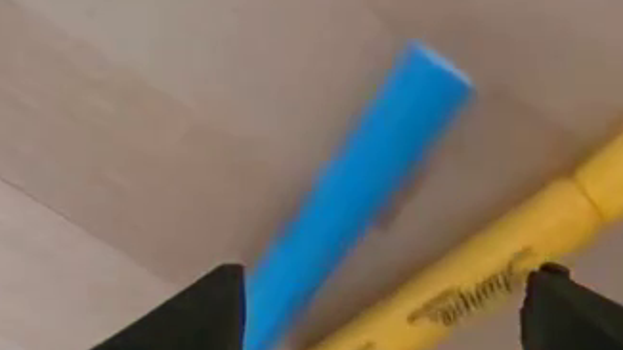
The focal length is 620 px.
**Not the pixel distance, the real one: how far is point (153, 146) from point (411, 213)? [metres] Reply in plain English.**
Somewhere around 0.068 m.

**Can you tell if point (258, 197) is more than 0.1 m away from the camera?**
Yes.

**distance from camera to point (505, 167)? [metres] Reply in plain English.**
I'd estimate 0.149 m.

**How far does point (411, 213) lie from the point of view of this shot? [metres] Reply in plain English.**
0.156 m, roughly.

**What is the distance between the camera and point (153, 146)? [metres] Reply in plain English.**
Roughly 0.159 m.

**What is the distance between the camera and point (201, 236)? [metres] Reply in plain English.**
Approximately 0.164 m.

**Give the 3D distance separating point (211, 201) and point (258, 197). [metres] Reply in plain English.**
Looks like 0.013 m.

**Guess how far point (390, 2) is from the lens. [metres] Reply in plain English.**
The camera is 0.143 m from point (390, 2).

